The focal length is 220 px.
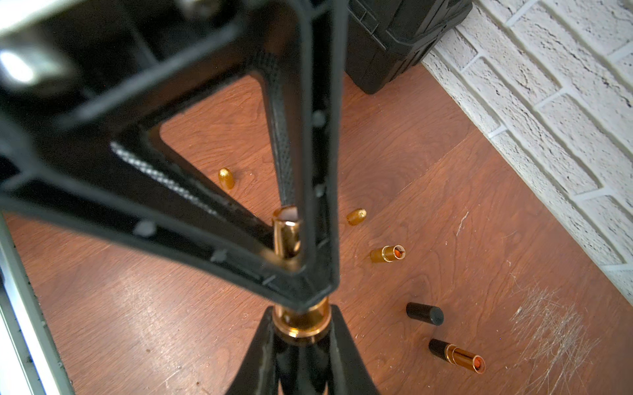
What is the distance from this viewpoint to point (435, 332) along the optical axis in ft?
1.032

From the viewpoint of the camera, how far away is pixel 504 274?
1.194ft

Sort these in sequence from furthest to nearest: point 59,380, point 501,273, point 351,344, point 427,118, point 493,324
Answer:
1. point 427,118
2. point 501,273
3. point 493,324
4. point 59,380
5. point 351,344

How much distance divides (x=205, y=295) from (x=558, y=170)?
0.627m

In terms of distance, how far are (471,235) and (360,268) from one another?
211 mm

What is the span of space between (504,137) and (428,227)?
276 millimetres

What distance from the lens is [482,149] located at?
0.439 metres

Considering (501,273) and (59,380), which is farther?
(501,273)

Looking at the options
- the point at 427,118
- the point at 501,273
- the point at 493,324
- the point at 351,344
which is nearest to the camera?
the point at 351,344

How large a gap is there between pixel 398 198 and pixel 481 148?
226 millimetres

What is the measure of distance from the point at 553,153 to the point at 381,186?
1.099 feet

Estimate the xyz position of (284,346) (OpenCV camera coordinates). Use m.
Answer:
(-0.007, 0.045, 0.071)

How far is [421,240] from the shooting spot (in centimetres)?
35.3

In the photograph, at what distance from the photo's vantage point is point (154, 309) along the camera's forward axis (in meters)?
0.257

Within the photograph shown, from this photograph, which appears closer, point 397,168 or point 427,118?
point 397,168

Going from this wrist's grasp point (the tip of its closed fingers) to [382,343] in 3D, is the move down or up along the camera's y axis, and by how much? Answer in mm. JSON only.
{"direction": "down", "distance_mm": 135}

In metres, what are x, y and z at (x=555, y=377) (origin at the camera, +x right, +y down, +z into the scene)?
(0.367, 0.252, 0.328)

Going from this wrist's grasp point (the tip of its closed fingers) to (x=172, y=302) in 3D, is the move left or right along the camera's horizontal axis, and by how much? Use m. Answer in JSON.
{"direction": "left", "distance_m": 0.160}

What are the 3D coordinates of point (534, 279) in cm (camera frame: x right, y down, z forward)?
(38.3, 13.2, 37.2)

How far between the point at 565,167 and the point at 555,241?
4.97 inches

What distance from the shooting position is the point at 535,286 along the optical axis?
0.368 m

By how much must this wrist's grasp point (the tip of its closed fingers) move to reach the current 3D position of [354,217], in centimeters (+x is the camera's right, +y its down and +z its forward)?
(6.7, -2.0, 22.7)

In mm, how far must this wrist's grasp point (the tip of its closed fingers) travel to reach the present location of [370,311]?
247

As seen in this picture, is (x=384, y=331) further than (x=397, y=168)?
No

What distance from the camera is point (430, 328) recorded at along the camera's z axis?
12.39 inches

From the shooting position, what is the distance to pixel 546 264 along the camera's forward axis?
38.6 centimetres

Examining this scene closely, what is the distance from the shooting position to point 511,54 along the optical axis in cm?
38.8
